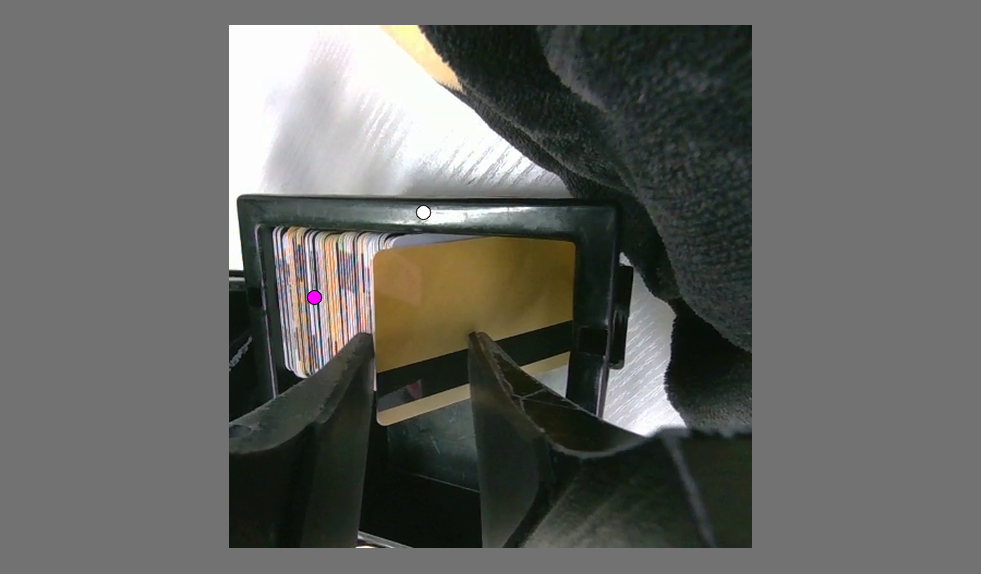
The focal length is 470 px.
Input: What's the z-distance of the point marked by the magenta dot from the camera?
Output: Approx. 15.4 cm
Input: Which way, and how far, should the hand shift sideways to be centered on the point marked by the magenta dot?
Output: Left by 3.4 cm
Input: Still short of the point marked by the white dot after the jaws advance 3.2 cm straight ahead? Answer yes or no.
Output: No
